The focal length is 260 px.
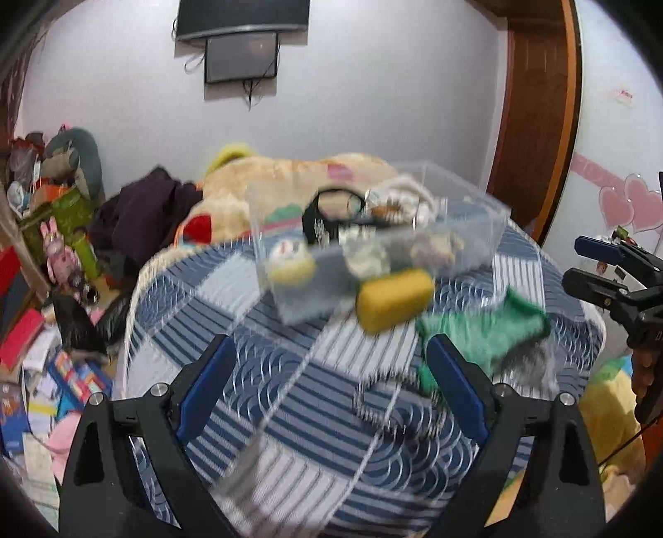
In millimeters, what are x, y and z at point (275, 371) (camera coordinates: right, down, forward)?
(-45, 81, 184)

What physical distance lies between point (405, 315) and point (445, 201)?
195mm

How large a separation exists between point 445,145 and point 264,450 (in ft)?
7.071

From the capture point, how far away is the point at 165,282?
260 mm

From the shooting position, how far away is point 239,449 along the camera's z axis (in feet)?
0.438

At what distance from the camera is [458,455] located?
0.402 feet

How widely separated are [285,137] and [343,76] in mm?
533

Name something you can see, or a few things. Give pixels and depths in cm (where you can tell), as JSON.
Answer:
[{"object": "beige plush blanket", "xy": [289, 182], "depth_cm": 29.0}, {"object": "green cloth", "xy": [485, 330], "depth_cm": 16.1}, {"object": "yellow sponge", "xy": [393, 298], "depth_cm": 19.3}, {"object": "wooden door", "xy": [539, 124]}, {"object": "clear plastic box", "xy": [464, 232]}, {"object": "blue striped quilt", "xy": [314, 414], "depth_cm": 15.8}]

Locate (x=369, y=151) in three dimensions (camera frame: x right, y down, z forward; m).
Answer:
(0.253, -0.791, 1.594)

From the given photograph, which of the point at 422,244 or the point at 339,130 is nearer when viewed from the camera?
the point at 422,244

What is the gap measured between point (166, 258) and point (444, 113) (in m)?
2.019

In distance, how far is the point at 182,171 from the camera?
4.121ft

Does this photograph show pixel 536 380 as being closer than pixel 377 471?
No

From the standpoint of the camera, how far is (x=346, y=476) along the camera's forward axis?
0.122m

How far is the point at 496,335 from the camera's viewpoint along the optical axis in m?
0.152

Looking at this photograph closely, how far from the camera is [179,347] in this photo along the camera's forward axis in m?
0.195

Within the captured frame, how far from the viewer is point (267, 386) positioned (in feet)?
0.570

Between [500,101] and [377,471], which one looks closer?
[377,471]
